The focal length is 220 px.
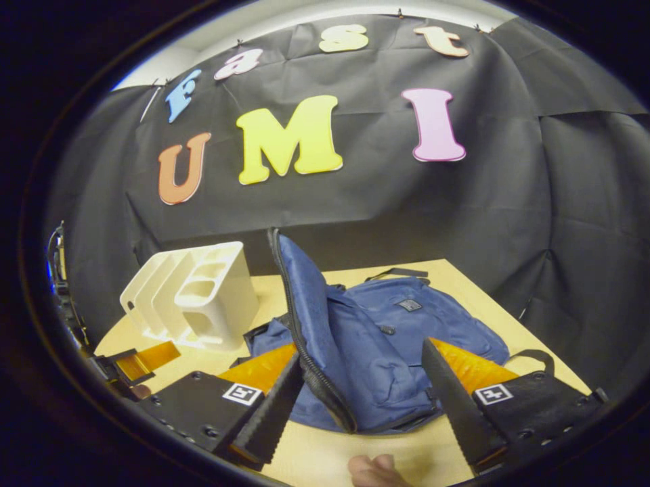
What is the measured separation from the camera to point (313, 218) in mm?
688

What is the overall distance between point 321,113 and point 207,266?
595mm

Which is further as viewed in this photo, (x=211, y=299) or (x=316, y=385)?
(x=211, y=299)

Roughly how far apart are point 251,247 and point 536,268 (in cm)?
104.5

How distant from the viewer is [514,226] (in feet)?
1.814

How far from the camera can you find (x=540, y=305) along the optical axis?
50.3cm

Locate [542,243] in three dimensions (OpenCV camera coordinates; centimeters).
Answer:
(74.6, -2.9, 50.0)

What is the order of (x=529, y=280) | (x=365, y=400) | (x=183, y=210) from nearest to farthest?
(x=365, y=400), (x=529, y=280), (x=183, y=210)

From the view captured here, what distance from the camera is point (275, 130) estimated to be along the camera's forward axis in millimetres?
640

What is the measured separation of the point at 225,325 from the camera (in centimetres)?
36.2

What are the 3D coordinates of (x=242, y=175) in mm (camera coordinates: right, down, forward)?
(-291, -266, 697)

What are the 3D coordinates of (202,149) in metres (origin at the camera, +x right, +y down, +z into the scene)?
(-0.499, -0.423, 0.701)

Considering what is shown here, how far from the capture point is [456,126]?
510 mm

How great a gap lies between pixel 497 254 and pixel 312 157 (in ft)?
2.370

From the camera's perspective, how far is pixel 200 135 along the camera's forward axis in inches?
27.16

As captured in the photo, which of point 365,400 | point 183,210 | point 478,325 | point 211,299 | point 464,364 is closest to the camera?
point 464,364

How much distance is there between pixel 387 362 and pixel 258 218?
25.26 inches

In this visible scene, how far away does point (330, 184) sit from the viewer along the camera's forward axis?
2.146ft

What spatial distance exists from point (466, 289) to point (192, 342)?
2.328 feet

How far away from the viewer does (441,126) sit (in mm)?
519

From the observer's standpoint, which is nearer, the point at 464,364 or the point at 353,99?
the point at 464,364

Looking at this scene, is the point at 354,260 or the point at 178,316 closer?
the point at 178,316

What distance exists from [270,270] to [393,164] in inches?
22.07
